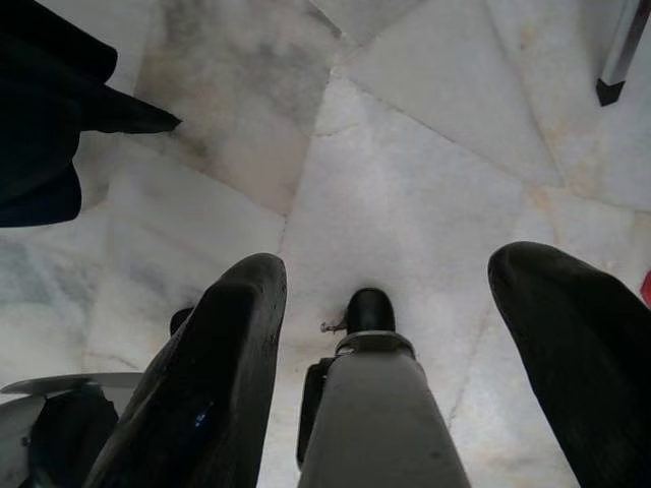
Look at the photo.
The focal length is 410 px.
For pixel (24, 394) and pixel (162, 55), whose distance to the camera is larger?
pixel (162, 55)
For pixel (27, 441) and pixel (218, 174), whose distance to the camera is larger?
pixel (218, 174)
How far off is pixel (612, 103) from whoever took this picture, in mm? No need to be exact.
555 mm
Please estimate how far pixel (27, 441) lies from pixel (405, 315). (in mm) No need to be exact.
457 mm
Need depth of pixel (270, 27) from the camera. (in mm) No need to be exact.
617 mm
